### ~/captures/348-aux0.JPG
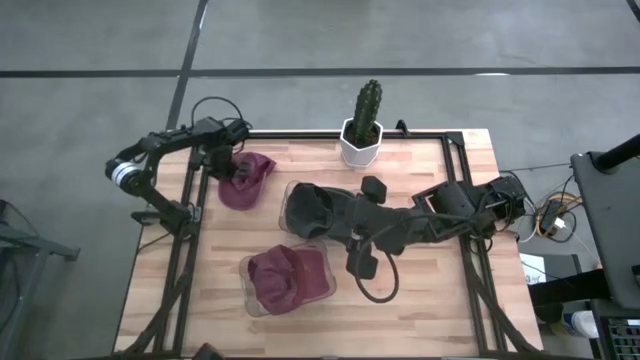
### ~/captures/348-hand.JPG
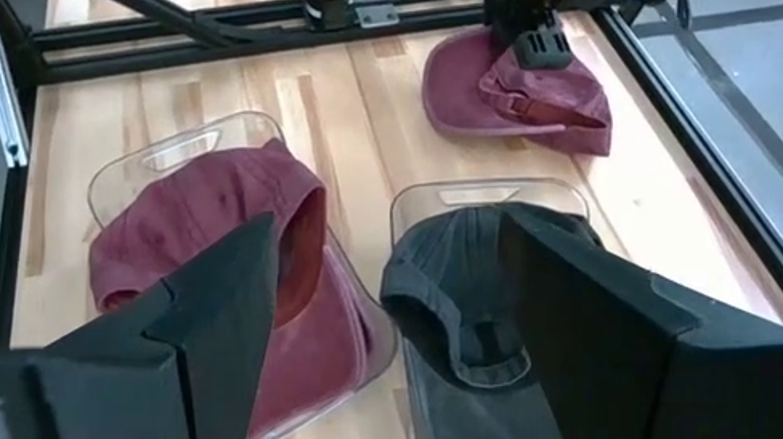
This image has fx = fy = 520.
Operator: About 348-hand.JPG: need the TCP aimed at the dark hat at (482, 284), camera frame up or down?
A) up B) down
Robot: B) down
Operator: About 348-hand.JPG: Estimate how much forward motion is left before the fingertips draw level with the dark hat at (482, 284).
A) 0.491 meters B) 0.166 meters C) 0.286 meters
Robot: C) 0.286 meters
